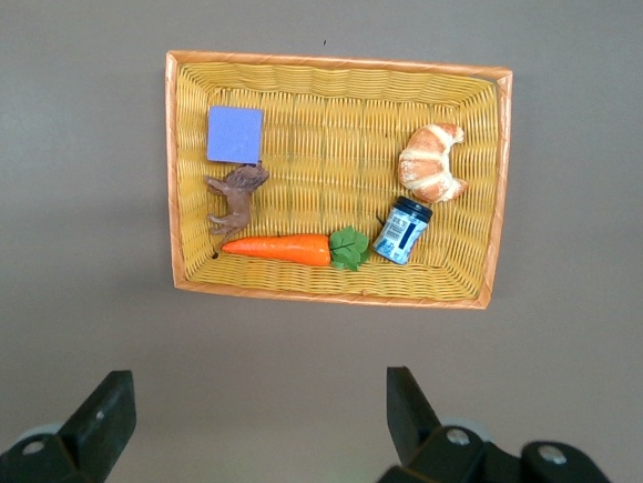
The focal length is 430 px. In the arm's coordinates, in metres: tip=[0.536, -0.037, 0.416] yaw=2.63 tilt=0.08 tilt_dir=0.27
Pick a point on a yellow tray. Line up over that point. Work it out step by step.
Yellow tray: at (333, 73)
Spot straight below the gripper: (296, 211)
Error right in the picture ≈ 0.045 m
Error up in the picture ≈ 0.165 m
Picture right, in the arm's axes = (cos(yaw), sin(yaw)) = (cos(2.63), sin(2.63)) = (-0.872, 0.490)
Picture up, in the arm's axes = (-sin(yaw), cos(yaw)) = (-0.490, -0.872)
Move = error right · picture right + error up · picture up = 0.045 · (-0.872, 0.490) + 0.165 · (-0.490, -0.872) = (-0.120, -0.122) m
Goal = tip + move = (0.536, -0.037) + (-0.120, -0.122) = (0.416, -0.159) m
Length of the move = √((-0.120)² + (-0.122)²) = 0.171 m
Lined up to begin with (within 0.02 m)? 0.171 ≥ 0.02, so no
